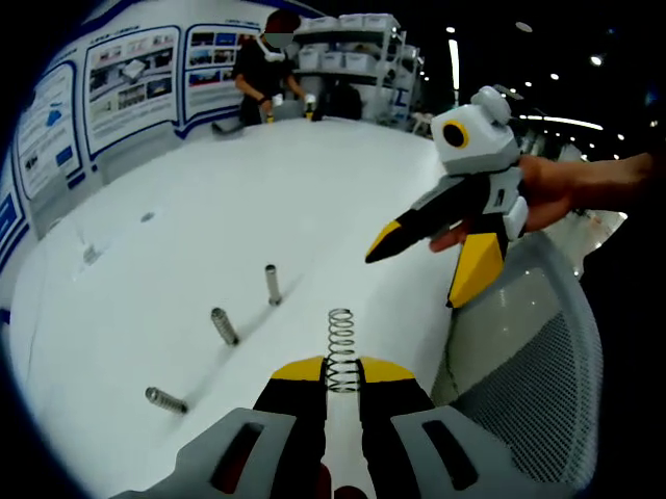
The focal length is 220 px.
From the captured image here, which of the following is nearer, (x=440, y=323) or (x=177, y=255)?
(x=440, y=323)

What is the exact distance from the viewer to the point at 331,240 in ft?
1.175

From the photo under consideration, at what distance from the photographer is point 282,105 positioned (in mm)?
1287

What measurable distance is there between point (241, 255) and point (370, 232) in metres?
0.221

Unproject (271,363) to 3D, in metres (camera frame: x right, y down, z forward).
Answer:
(-0.067, 0.112, 0.201)

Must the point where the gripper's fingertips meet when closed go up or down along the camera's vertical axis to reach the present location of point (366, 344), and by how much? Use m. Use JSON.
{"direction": "down", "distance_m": 0.041}

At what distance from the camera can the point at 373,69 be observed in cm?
181.8

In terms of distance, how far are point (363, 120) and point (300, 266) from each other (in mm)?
2299

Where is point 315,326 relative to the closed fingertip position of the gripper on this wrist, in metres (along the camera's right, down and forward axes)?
(-0.027, 0.023, 0.125)

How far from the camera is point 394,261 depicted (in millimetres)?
336

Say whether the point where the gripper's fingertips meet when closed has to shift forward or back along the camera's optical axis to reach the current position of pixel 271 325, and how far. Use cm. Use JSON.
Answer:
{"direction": "forward", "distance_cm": 11.8}

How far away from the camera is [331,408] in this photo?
0.174m

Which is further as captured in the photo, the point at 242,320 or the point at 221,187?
the point at 221,187

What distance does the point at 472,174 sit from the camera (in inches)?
6.63

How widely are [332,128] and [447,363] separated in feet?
4.204

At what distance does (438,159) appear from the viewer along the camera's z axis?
92.1 centimetres

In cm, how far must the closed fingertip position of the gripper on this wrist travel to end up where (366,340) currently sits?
12.8

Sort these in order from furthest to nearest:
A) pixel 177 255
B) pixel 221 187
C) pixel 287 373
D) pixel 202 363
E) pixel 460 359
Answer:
1. pixel 221 187
2. pixel 177 255
3. pixel 460 359
4. pixel 202 363
5. pixel 287 373

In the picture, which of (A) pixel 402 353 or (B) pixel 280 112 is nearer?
(A) pixel 402 353

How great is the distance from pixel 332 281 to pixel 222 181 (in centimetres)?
41.8

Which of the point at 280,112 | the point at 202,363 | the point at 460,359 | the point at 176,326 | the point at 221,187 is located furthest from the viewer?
the point at 280,112

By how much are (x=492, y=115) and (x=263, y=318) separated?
31.5cm

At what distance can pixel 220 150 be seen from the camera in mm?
716

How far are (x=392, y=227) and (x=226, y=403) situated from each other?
0.243 meters

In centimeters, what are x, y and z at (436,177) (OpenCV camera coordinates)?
(35.3, -27.4, 68.8)

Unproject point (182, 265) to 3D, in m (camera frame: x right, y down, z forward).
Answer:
(-0.235, 0.017, 0.278)

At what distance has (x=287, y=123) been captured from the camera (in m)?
1.203
